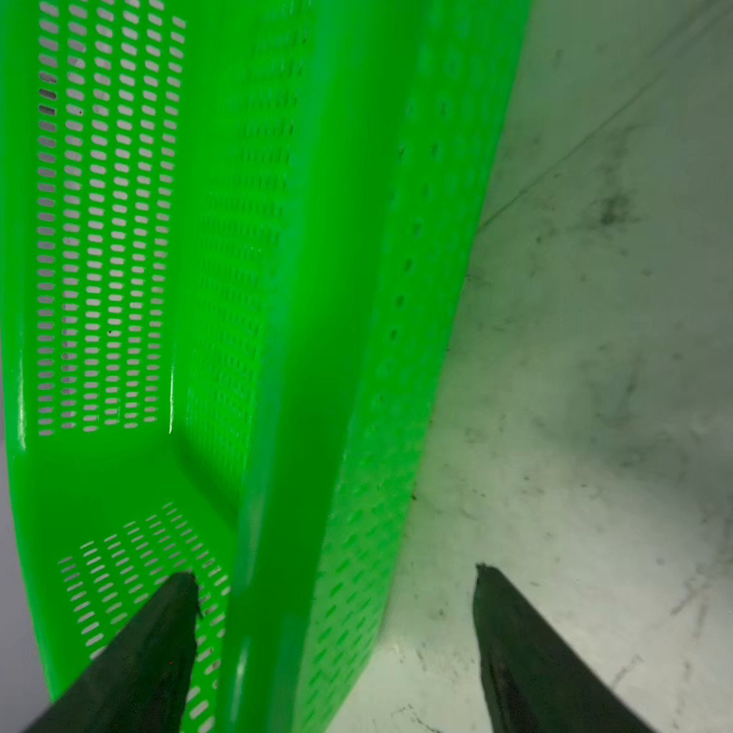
> lateral/vertical alignment correction for the green plastic basket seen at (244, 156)
4.1 cm left, then 7.8 cm up
> What's the forward offset of the green plastic basket from the fingertips along the tool axis?
17.4 cm
